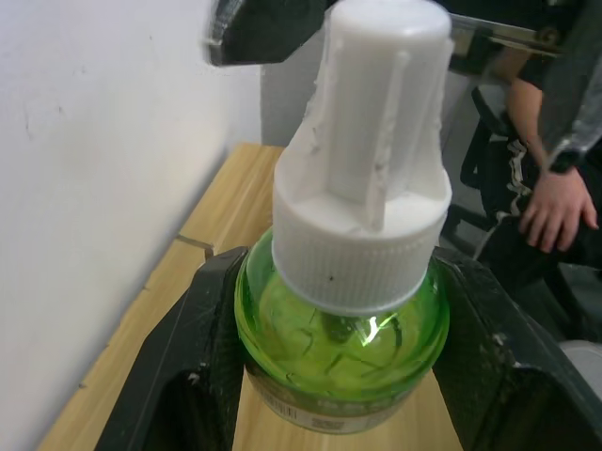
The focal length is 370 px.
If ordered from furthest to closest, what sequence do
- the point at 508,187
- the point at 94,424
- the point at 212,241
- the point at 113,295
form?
the point at 508,187
the point at 212,241
the point at 113,295
the point at 94,424

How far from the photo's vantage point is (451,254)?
3.17 inches

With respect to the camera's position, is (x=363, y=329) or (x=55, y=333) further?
(x=55, y=333)

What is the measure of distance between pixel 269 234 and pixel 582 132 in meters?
0.06

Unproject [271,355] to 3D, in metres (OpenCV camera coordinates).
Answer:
(-0.005, 0.023, 0.066)

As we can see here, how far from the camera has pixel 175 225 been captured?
17.27 inches

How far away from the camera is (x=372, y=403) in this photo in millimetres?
66

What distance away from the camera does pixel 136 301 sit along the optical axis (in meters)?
0.34

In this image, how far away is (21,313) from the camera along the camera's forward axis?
0.23 meters

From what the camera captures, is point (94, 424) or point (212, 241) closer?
point (94, 424)

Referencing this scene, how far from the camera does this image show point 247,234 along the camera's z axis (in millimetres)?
422

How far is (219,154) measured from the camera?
21.66 inches

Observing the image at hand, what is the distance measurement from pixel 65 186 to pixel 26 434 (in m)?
0.17

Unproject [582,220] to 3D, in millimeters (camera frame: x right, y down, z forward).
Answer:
(581, -6, 748)

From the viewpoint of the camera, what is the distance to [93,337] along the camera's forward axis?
31.0cm

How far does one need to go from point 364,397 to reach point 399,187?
0.122ft

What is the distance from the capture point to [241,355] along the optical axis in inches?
2.85

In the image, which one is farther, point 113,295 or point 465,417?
point 113,295

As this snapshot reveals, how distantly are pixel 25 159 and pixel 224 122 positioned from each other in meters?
0.35

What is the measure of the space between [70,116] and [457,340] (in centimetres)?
27.2

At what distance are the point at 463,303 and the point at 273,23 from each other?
2.83 inches

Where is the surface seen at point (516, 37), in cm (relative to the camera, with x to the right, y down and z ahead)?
(6.0, -5.1, 10.0)

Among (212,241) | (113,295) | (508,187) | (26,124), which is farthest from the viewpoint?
(508,187)
